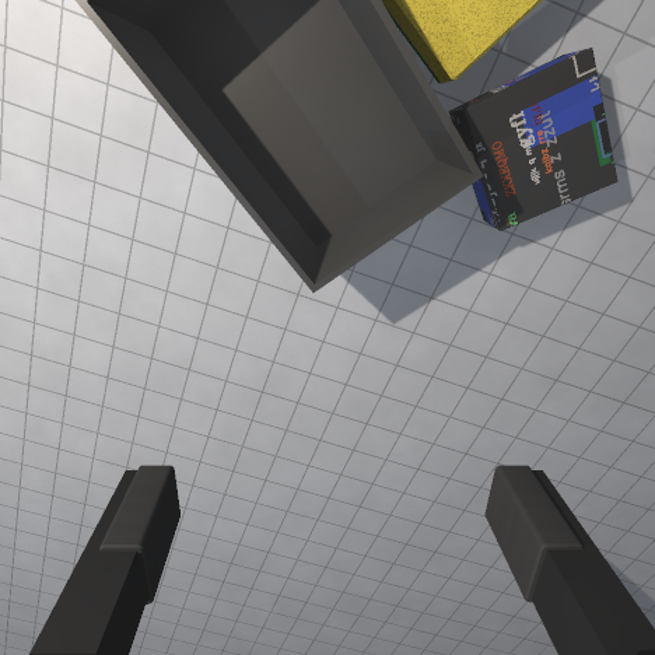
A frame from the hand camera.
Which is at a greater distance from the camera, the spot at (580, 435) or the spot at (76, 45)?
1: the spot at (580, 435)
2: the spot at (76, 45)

1

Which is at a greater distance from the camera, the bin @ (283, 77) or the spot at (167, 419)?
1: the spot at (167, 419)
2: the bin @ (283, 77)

1

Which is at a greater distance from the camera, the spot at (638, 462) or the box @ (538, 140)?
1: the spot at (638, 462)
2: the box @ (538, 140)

1

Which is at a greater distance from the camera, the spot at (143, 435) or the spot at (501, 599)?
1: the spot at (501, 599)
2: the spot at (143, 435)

1

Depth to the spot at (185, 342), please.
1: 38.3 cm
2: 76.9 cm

1

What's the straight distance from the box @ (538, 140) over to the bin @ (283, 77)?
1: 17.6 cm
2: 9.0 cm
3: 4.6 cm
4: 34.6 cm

1

